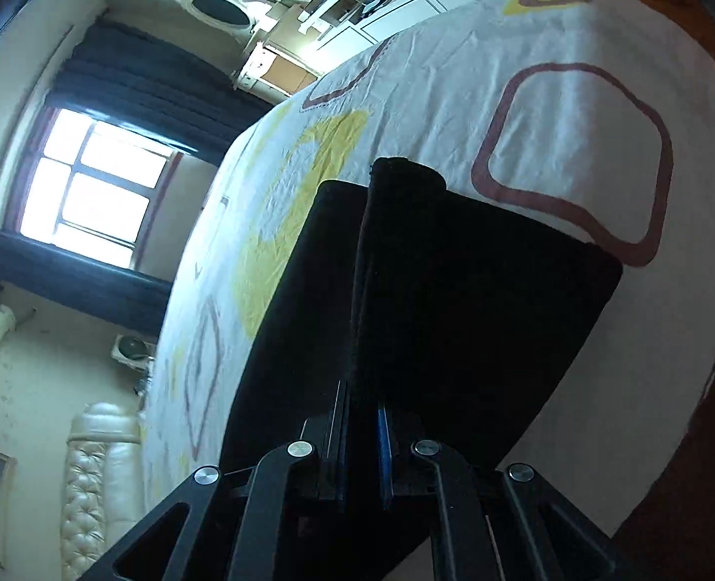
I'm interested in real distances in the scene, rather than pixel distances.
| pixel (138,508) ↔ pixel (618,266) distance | 185 cm |
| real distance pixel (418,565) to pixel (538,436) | 8 cm |
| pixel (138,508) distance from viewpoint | 94 cm |
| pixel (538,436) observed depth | 8 cm |
